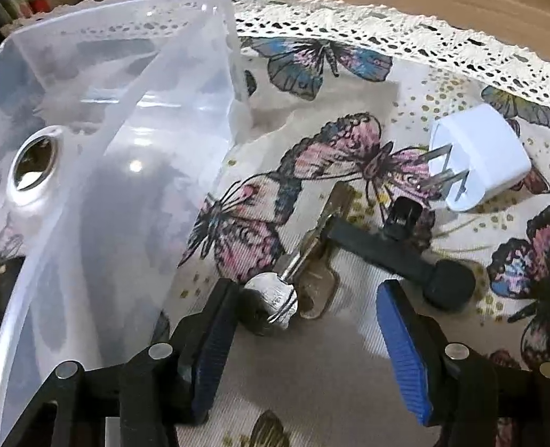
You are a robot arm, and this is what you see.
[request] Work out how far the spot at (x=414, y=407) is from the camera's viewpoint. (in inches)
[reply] About 2.7 in.
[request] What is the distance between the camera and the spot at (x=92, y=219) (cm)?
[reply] 15.0 cm, roughly.
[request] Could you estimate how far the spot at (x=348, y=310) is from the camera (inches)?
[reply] It's about 4.7 in away.
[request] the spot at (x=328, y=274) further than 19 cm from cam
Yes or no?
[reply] No
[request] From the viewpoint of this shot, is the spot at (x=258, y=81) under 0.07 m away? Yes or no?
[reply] No
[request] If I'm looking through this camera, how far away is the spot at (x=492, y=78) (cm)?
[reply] Estimated at 15.8 cm.
